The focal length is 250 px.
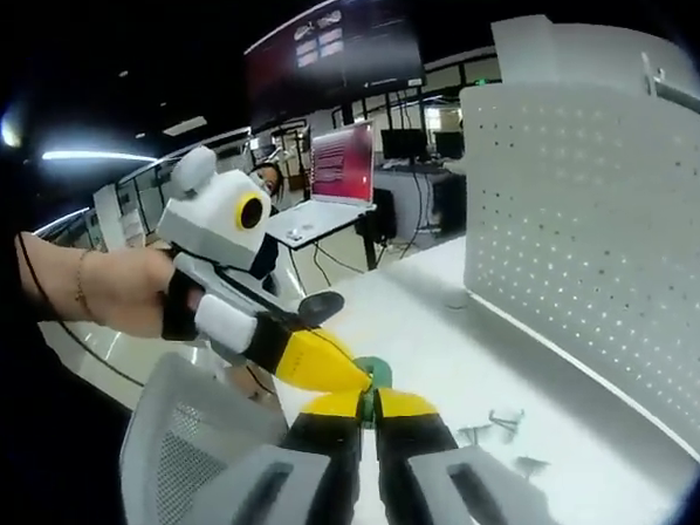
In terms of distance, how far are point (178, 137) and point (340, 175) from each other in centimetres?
575.1

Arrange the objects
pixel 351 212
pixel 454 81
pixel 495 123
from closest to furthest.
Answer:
pixel 495 123, pixel 351 212, pixel 454 81

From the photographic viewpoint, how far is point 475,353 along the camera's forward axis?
1.031ft

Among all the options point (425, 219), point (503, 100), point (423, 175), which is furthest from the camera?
point (425, 219)

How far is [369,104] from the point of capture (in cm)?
490.5

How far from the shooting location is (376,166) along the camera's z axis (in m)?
2.79

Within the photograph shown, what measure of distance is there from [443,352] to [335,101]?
0.62 meters

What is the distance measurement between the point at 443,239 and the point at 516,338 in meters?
2.05

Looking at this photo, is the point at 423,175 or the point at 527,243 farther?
the point at 423,175

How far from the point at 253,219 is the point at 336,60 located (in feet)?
1.89

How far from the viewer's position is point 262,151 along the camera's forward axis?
4910mm

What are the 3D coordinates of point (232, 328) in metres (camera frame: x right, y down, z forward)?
(-0.060, 0.033, 0.112)

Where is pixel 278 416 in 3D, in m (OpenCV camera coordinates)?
(-0.100, 0.204, 0.276)

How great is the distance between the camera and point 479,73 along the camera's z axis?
241.4cm

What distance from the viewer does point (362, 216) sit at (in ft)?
2.09

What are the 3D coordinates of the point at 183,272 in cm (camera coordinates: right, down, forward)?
(-9.8, 0.5, 12.1)

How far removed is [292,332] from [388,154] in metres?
2.86

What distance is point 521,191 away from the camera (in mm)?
267

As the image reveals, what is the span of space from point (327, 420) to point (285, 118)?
78.7 centimetres

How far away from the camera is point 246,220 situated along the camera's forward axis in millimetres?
163

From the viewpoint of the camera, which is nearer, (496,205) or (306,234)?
(496,205)

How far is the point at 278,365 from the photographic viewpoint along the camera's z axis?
4.45 inches
